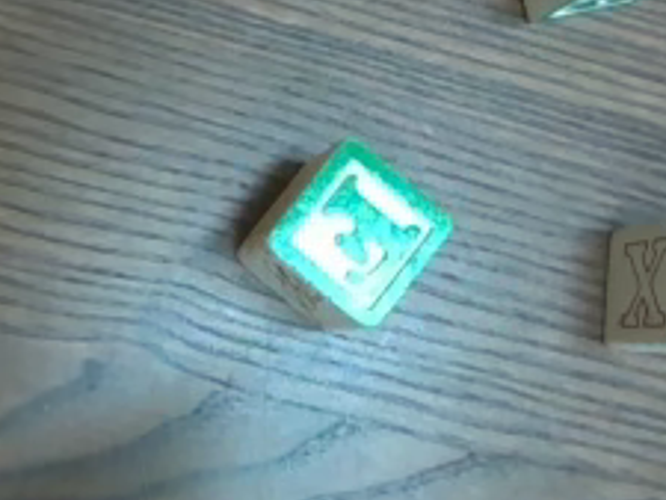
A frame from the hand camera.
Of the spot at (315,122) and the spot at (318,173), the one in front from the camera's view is the spot at (318,173).
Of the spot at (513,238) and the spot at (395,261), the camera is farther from the spot at (513,238).
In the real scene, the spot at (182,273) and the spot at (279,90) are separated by 5.1 cm, point to point.
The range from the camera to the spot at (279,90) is 23.8 cm.
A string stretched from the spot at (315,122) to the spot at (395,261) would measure 4.8 cm.
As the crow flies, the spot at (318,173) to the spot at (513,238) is 6.6 cm.
